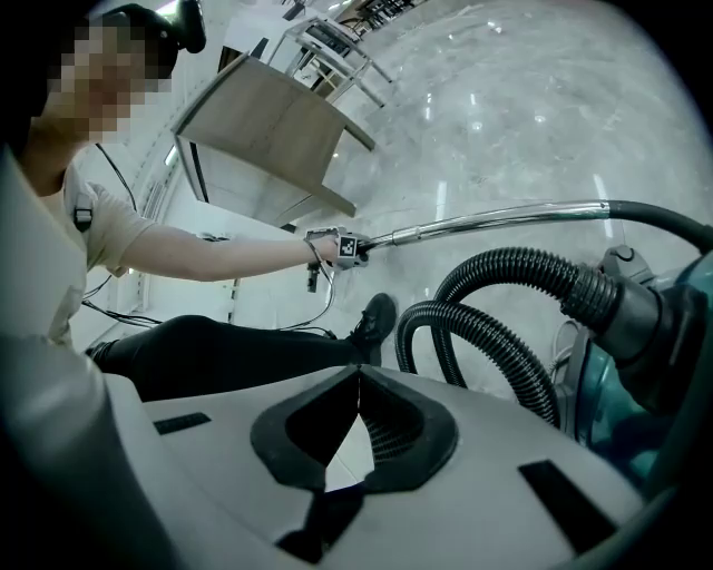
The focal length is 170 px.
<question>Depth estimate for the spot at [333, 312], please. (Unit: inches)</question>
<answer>28.1 inches</answer>
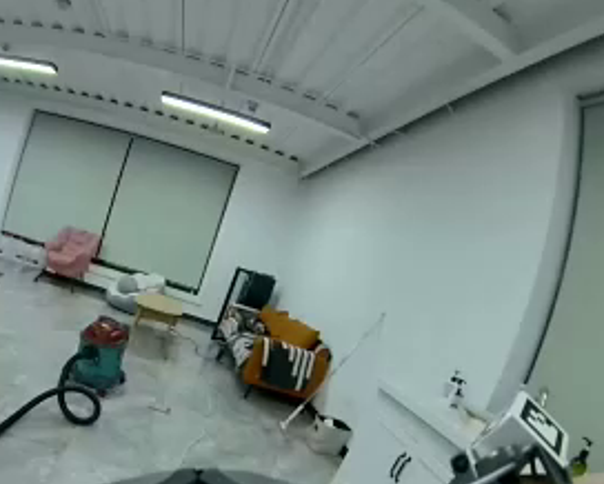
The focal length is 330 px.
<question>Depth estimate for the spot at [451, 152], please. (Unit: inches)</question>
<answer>92.6 inches</answer>
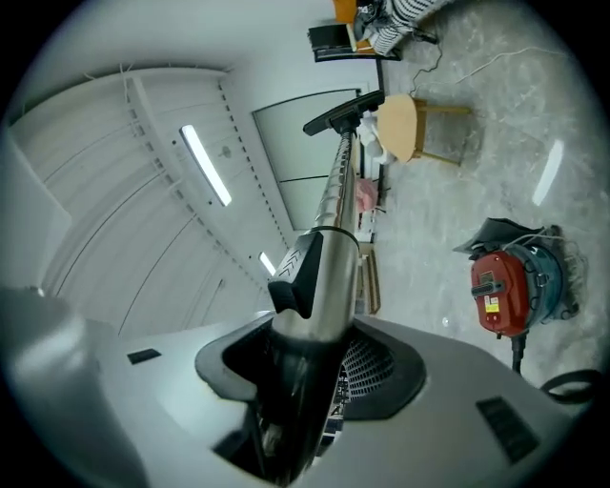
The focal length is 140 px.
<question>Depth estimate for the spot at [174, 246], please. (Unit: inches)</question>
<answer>58.0 inches</answer>
